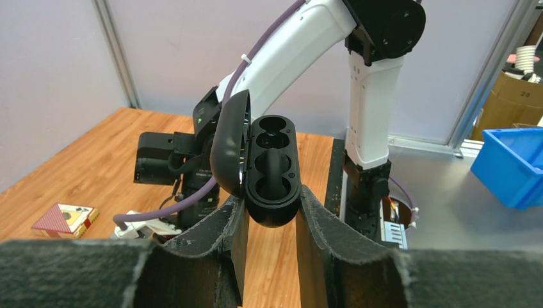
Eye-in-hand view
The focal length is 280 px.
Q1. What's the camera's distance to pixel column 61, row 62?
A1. 701 millimeters.

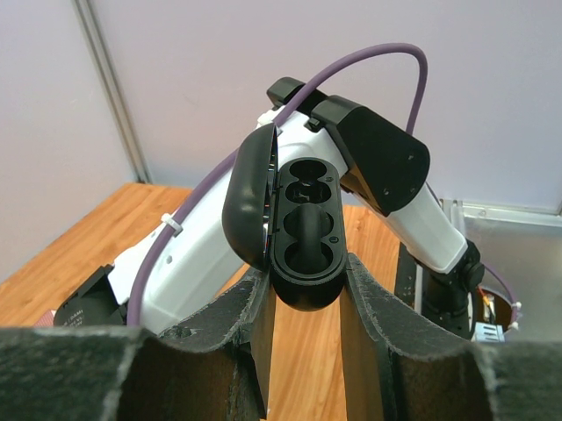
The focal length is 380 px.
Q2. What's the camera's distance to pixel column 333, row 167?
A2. 148 millimeters.

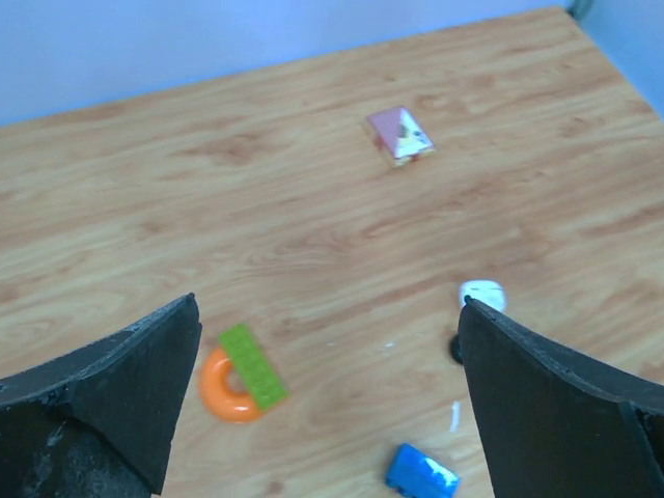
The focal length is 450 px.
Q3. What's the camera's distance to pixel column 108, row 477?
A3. 87 millimeters.

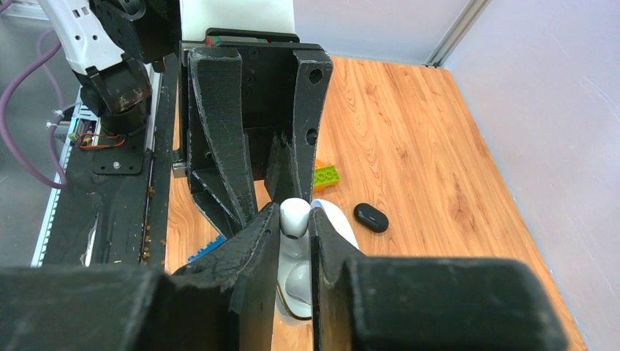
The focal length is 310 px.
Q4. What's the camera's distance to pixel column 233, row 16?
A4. 152 millimeters.

